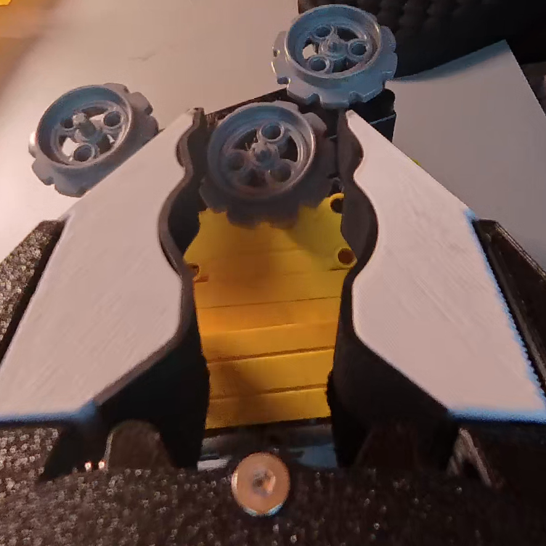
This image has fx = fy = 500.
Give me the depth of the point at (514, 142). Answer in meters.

0.276 meters

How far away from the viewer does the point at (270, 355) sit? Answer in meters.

0.142 meters

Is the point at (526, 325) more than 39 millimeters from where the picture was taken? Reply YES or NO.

YES

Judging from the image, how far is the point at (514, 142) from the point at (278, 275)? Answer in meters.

0.204 meters

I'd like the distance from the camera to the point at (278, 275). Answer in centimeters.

14.6 centimeters

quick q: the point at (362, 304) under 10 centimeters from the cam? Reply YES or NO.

YES

